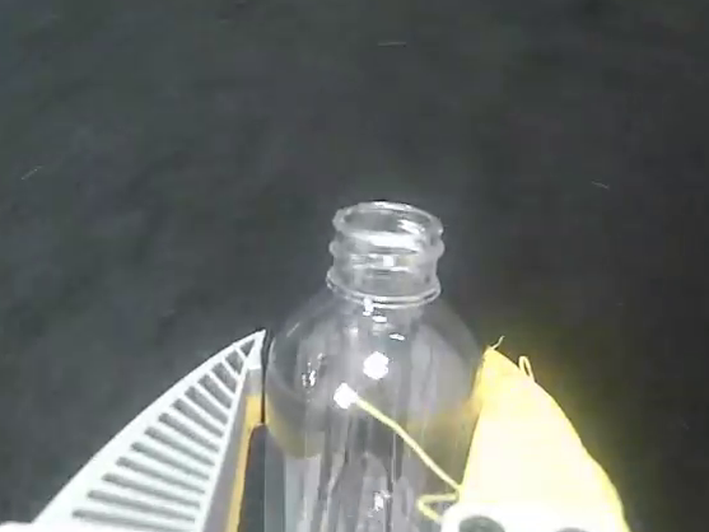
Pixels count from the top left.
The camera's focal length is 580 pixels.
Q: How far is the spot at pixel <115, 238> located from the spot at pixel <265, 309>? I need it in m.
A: approx. 0.054 meters
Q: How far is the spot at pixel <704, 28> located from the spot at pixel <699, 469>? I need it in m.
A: approx. 0.137 meters
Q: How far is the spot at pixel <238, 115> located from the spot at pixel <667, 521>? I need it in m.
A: approx. 0.184 meters
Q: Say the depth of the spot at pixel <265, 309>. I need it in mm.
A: approx. 185 millimeters
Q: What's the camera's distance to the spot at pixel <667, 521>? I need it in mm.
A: approx. 178 millimeters
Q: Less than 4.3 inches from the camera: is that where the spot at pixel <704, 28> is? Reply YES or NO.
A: NO
